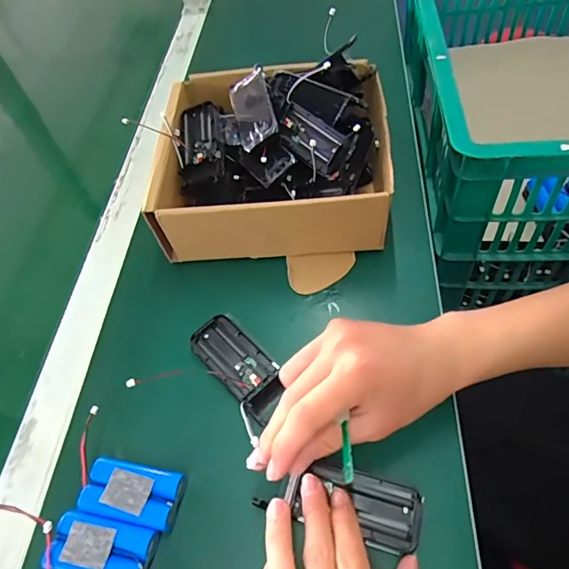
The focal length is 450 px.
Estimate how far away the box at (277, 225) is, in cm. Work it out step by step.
Edges: (149, 180), (393, 180)
Physical size ~ 24.4 cm
Size in the image = 393 - 149 = 244 px
Distance = focal length * physical size / size in the image = 450 * 24.4 / 244 = 45.0 cm
